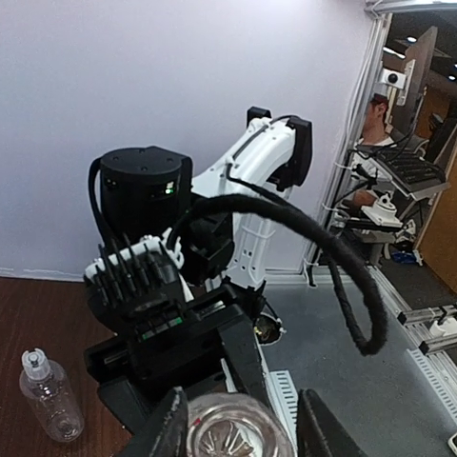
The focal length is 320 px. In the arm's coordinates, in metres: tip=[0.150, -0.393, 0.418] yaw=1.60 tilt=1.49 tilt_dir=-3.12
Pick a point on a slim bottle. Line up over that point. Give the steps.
Slim bottle: at (233, 433)
Going straight down, the gripper lands at: (229, 444)
Gap right in the picture: about 0.002 m
Gap up in the picture: about 0.005 m
Picture right, in the arm's axes = (cos(yaw), sin(yaw)) = (cos(1.60), sin(1.60)) = (-0.029, 1.000)
Picture up, in the arm's axes = (-sin(yaw), cos(yaw)) = (-1.000, -0.029)
Move = gap right * picture right + gap up * picture up = 0.002 * (-0.029, 1.000) + 0.005 * (-1.000, -0.029) = (-0.005, 0.002) m
New position = tip + move = (0.150, -0.393) + (-0.005, 0.002) = (0.145, -0.391) m
Distance to move = sqrt((-0.005)^2 + 0.002^2) = 0.005 m
Lined up before moving (within 0.02 m)? 0.005 < 0.02, so yes
